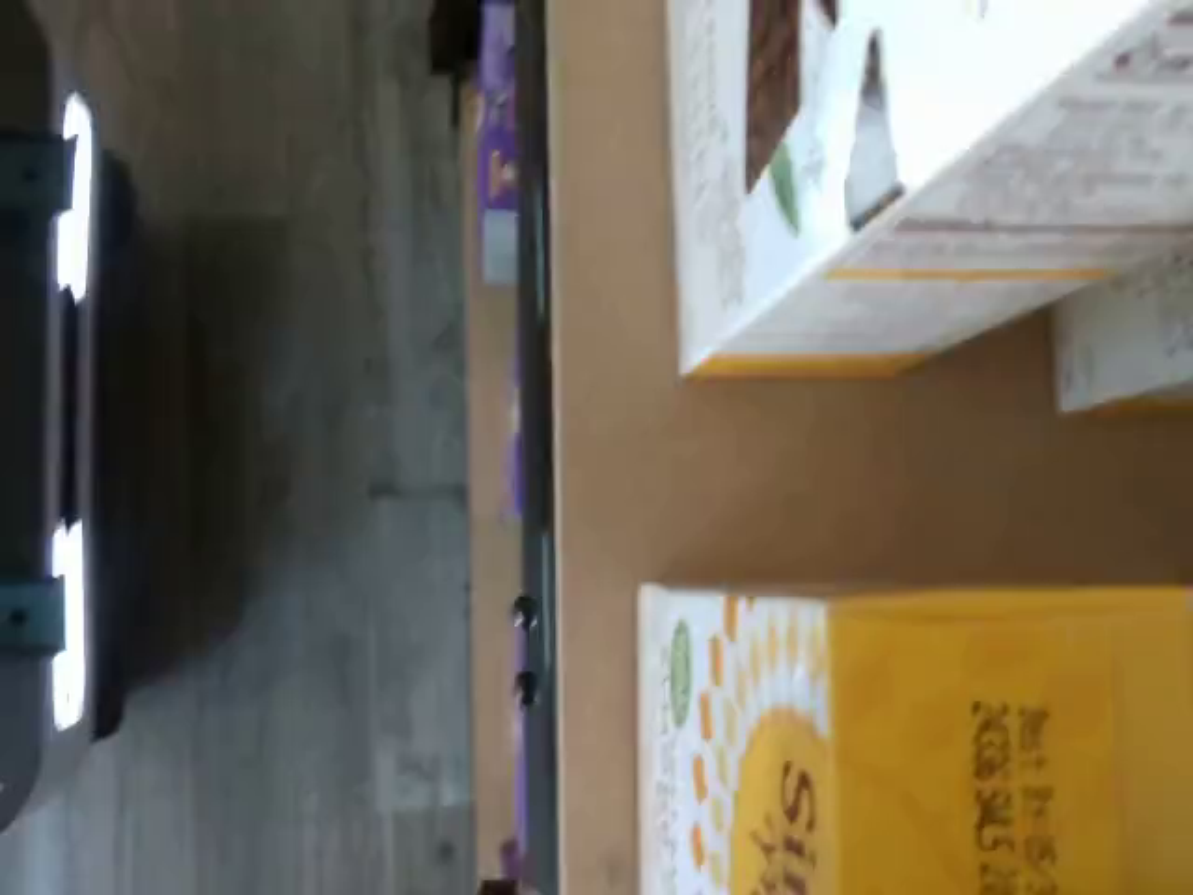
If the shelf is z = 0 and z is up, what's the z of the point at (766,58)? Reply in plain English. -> Its height is 84 millimeters.
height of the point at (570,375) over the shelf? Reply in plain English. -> It's 0 millimeters up.
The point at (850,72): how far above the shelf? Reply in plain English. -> It's 119 millimeters up.
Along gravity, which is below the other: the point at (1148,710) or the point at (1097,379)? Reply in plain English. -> The point at (1097,379) is lower.
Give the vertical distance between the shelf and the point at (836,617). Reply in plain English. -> Its height is 134 millimeters.
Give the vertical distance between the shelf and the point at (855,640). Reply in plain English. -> Its height is 134 millimeters.
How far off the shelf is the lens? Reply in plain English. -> It's 256 millimeters up.
